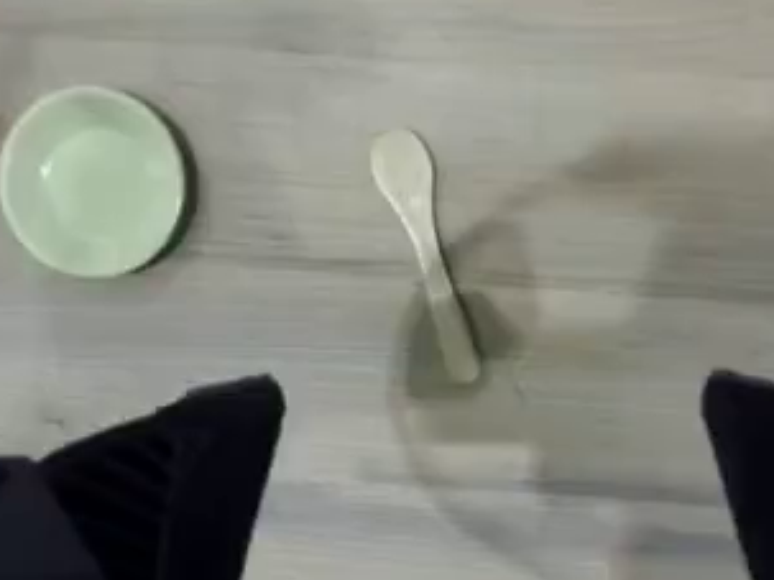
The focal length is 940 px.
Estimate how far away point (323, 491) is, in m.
0.412
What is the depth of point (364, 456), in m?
0.409
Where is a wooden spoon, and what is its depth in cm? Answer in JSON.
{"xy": [425, 251], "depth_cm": 39.5}
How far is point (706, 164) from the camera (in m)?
0.387
